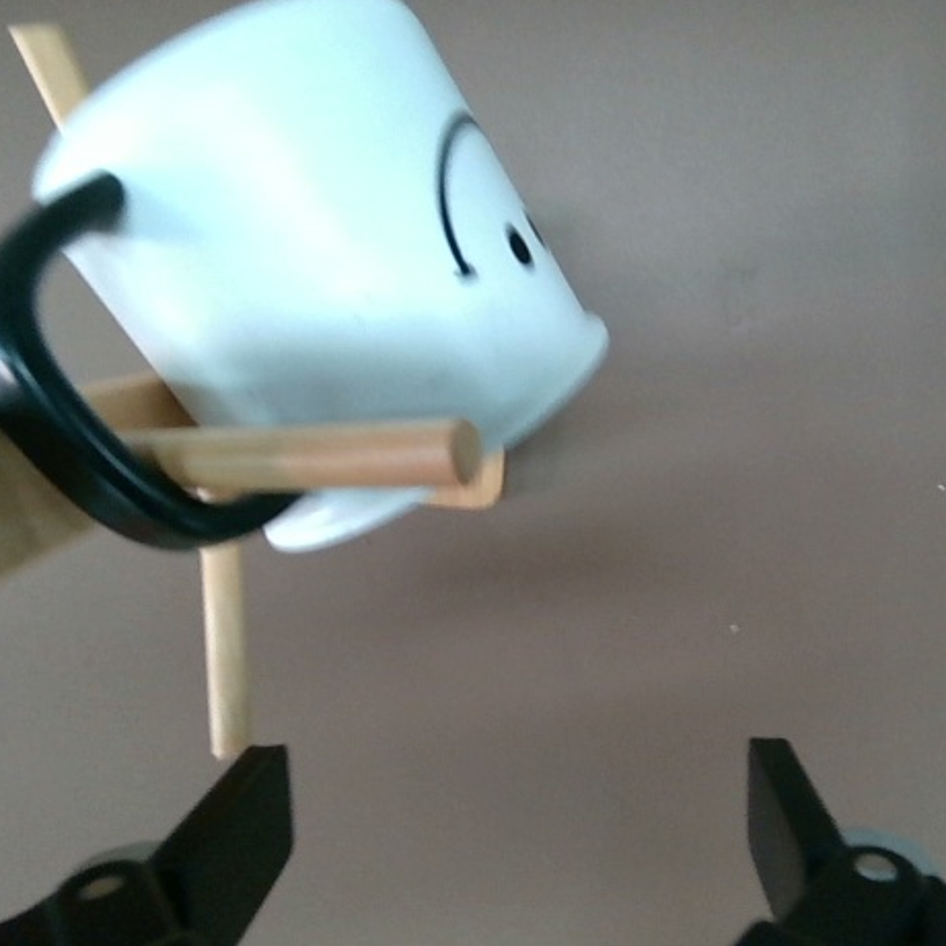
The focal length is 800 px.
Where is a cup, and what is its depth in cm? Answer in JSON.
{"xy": [317, 251], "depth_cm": 13.7}
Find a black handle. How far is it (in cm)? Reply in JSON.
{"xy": [35, 406], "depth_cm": 11.3}
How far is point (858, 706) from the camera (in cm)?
49.1
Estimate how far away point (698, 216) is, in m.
0.428
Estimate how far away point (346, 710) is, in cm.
48.0
